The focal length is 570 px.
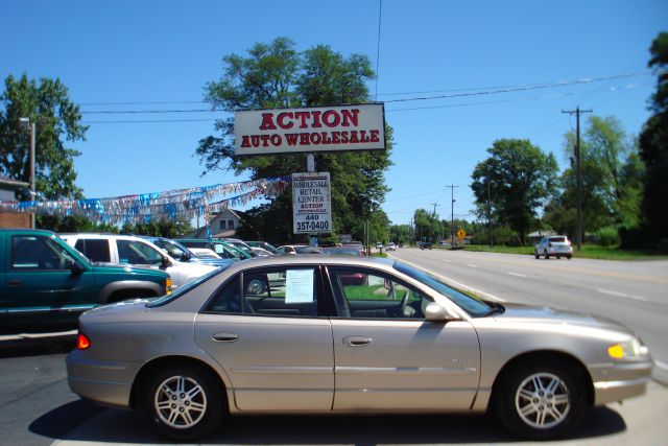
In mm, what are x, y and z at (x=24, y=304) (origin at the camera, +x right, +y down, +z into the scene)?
(-4457, 1172, 8156)

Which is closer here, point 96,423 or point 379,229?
point 96,423

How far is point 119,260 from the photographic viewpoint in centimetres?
1140

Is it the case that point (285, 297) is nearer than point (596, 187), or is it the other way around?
point (285, 297)

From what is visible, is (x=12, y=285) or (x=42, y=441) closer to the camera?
(x=42, y=441)

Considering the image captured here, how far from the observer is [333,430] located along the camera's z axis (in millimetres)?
4984

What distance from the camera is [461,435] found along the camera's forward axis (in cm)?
480

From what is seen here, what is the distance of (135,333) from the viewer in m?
4.81

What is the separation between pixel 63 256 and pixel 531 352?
6.94 metres

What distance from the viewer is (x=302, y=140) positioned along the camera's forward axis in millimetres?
15672

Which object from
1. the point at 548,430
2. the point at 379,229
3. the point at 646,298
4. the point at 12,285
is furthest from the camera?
the point at 379,229

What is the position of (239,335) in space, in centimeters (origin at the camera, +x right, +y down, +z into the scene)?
(-78, 93, 470)

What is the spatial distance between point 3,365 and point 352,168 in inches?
1446

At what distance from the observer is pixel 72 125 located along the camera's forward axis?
186 feet

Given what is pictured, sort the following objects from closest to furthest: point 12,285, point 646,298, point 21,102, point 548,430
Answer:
point 548,430, point 12,285, point 646,298, point 21,102

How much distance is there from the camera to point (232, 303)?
4906 mm

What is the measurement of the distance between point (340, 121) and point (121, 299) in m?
8.58

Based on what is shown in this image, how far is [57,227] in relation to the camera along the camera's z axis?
50594mm

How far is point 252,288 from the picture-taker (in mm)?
5051

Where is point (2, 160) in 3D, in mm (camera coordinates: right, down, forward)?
(-30976, -5854, 52938)

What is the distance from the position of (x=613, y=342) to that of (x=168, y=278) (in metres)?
6.75

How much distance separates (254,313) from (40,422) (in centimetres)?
252

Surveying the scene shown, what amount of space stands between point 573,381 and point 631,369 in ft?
1.63
